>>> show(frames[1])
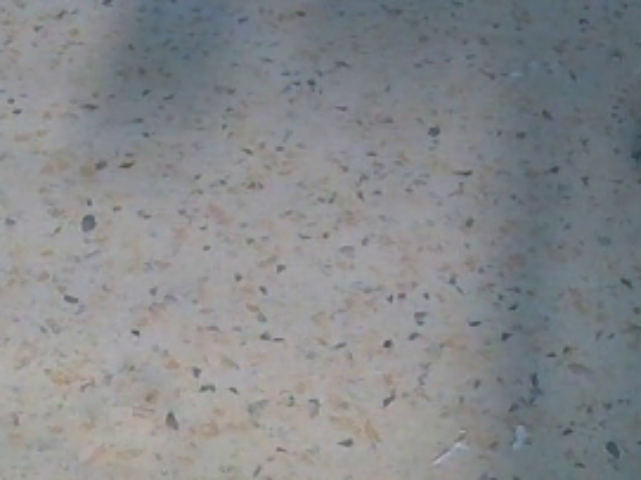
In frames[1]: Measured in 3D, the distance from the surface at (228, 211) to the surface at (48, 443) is 7.3 cm.
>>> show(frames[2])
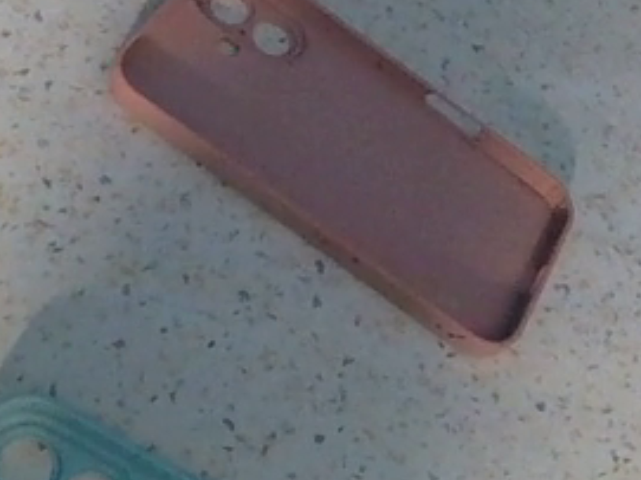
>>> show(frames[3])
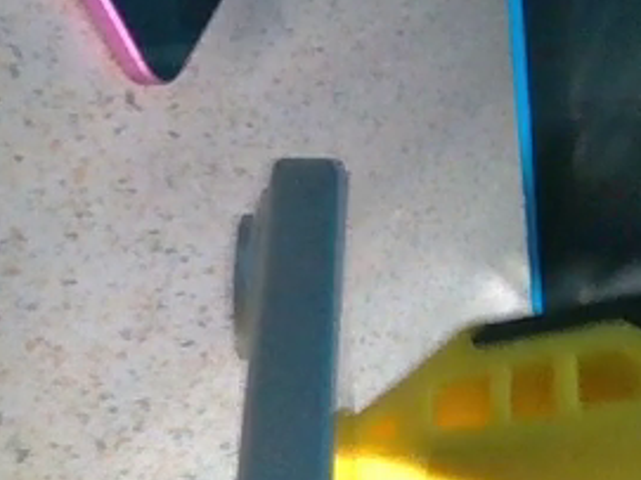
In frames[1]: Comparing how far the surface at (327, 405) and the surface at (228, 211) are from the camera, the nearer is the surface at (327, 405).
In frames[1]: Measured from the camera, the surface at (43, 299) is 20.4 cm away.
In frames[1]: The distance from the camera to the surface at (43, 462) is 17.9 cm.
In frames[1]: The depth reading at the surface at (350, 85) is 26.2 cm.
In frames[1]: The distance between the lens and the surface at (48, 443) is 18.1 cm.
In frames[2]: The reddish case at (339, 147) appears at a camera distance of 29.8 cm.
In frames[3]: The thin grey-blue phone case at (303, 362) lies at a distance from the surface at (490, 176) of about 46.8 cm.
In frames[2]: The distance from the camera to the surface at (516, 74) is 34.9 cm.
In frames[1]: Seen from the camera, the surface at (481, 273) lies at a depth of 22.1 cm.
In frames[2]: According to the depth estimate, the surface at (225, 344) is 25.5 cm from the camera.
